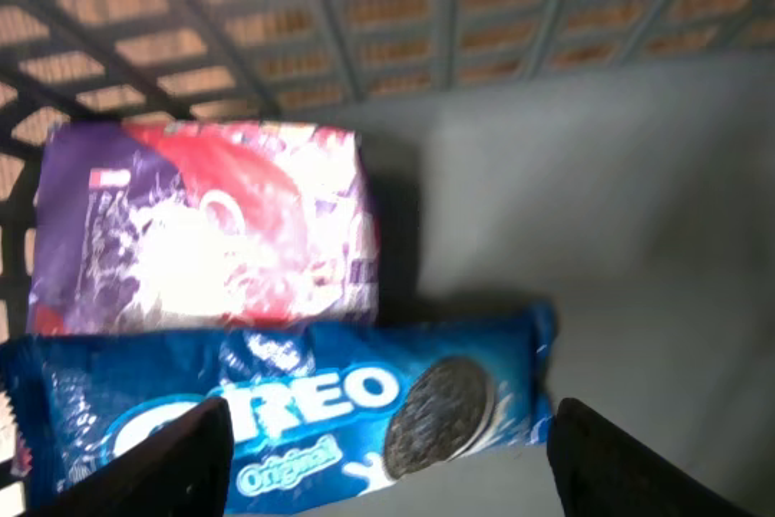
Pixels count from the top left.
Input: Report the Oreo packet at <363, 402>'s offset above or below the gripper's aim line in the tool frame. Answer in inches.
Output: Move 1.4 inches down.
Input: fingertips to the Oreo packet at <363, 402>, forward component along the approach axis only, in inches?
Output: Looks like 1.7 inches.
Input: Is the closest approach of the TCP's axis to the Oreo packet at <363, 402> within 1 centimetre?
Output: nope
